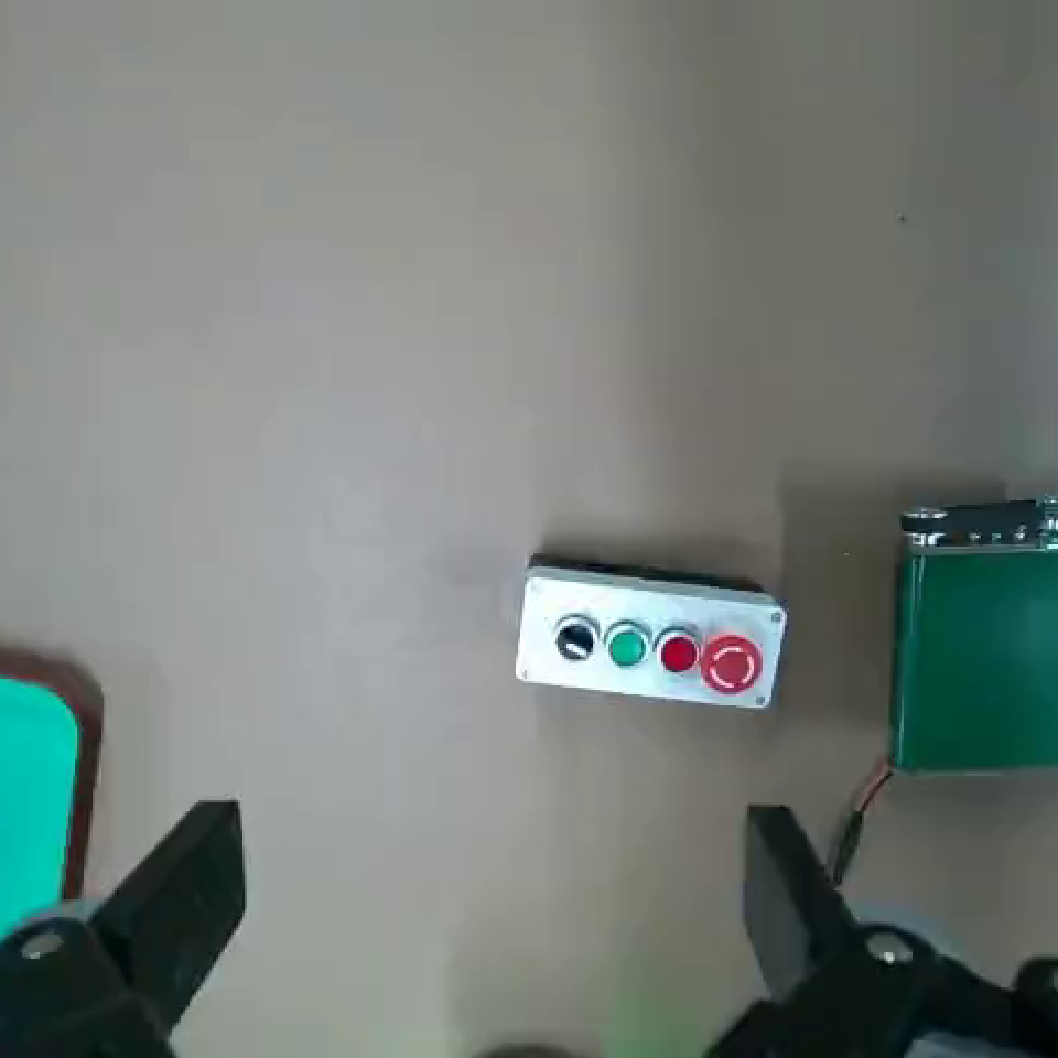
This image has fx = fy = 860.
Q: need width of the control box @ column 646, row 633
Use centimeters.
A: 8.0 centimeters.
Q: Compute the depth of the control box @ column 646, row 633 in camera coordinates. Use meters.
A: 0.554 meters.
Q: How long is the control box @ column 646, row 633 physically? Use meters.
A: 0.168 meters.
